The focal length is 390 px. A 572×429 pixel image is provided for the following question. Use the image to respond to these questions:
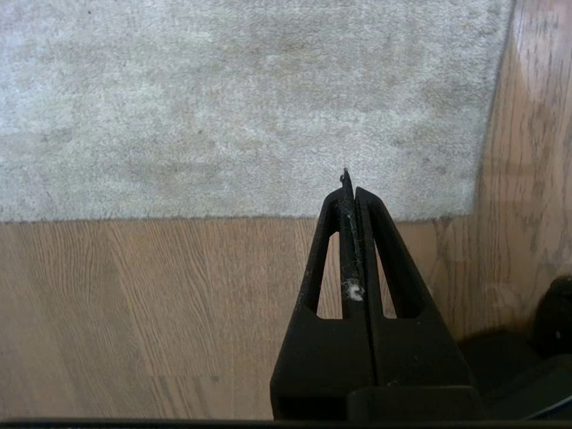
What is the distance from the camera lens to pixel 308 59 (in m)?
0.421

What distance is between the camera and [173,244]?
21.19 inches

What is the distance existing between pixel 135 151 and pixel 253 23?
0.203 metres

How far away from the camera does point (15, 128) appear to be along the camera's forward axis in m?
0.489

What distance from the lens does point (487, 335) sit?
0.555m

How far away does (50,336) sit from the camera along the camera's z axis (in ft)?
2.080

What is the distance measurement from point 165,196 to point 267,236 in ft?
0.448

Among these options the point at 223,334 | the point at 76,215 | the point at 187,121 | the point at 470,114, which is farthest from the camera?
the point at 223,334

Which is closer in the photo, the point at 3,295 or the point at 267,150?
the point at 267,150

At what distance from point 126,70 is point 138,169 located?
11.3cm

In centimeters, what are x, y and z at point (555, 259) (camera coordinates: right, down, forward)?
(36.9, 6.2, 49.9)

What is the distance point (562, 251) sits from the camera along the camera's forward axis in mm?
493

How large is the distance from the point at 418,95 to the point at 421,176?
91mm

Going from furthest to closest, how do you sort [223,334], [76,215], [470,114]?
[223,334] → [76,215] → [470,114]

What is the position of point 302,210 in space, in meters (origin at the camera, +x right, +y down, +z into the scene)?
(0.022, -0.005, 0.488)

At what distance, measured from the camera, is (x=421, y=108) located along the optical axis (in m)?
0.421

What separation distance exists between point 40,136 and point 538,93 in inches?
23.09

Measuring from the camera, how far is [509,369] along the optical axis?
46.2cm

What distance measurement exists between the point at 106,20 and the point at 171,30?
0.068m

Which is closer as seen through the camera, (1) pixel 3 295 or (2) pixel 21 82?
(2) pixel 21 82

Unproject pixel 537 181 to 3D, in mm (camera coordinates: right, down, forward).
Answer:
(315, -42, 459)

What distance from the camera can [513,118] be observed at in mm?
433

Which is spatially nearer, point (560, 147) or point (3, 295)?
point (560, 147)
